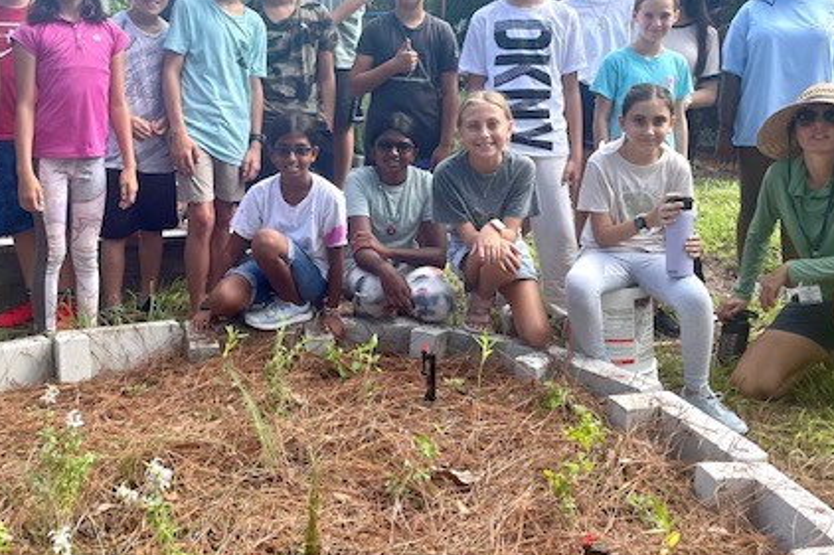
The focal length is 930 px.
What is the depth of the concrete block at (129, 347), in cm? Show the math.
Edges: (90, 351), (184, 339)
Real span ≈ 35.5 cm
Span in the image = sqrt((184 - 90)^2 + (351 - 339)^2) = 95 px
Distance from the camera = focal length * real span / span in the image = 930 * 35.5 / 95 = 347.5 cm
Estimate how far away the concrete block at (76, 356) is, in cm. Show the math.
Edges: (73, 330), (73, 383)
Real span ≈ 19.2 cm
Span in the image = 383 - 330 = 53 px
Distance from the camera = focal length * real span / span in the image = 930 * 19.2 / 53 = 336.9 cm
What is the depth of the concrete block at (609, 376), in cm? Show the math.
Edges: (567, 362), (662, 389)
Real span ≈ 33.8 cm
Span in the image = sqrt((662 - 567)^2 + (389 - 362)^2) = 99 px
Distance from the camera = focal length * real span / span in the image = 930 * 33.8 / 99 = 317.5 cm
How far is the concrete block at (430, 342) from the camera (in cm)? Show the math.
Edges: (409, 342), (447, 342)
Real span ≈ 14.6 cm
Span in the image = 447 - 409 = 38 px
Distance from the camera = focal length * real span / span in the image = 930 * 14.6 / 38 = 357.3 cm
